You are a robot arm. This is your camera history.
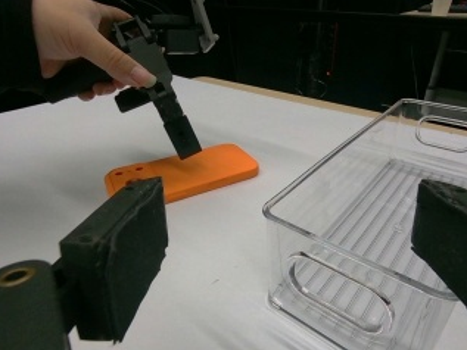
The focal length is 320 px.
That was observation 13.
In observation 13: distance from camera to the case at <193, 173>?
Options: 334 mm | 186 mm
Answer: 334 mm
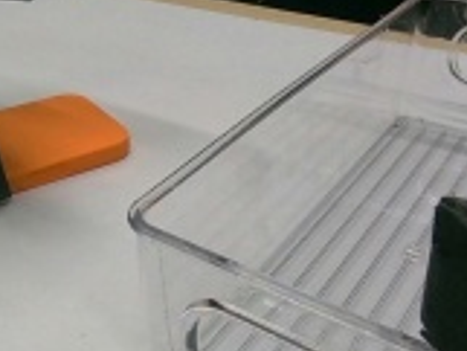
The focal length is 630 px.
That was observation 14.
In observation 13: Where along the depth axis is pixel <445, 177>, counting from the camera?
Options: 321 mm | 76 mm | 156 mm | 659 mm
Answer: 321 mm
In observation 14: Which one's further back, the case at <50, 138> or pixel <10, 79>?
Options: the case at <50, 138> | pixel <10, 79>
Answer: pixel <10, 79>
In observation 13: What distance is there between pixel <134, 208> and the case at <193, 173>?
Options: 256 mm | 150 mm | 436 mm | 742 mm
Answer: 256 mm
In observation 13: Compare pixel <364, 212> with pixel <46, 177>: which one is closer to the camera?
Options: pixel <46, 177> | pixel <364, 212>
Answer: pixel <364, 212>
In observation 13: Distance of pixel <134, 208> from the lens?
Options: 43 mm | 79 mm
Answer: 79 mm
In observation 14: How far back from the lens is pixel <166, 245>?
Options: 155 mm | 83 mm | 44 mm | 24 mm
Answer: 155 mm
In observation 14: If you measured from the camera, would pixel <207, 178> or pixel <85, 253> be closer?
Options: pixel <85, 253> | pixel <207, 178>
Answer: pixel <207, 178>
